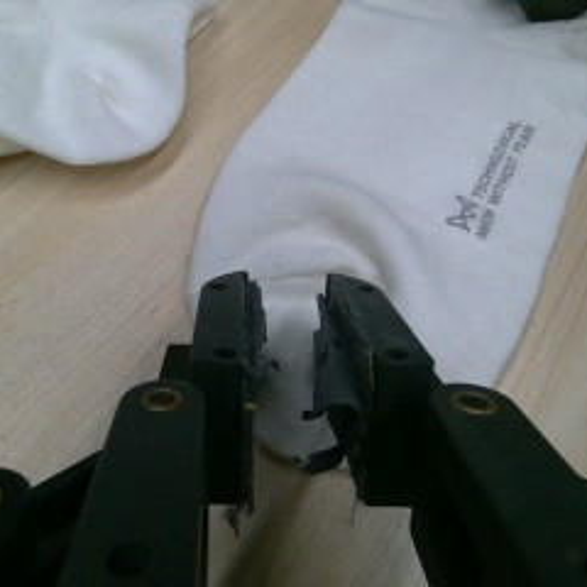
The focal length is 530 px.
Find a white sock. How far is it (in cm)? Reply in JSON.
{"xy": [395, 177], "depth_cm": 12.5}
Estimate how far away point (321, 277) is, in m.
0.104
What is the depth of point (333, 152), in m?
0.128
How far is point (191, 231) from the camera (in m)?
0.124
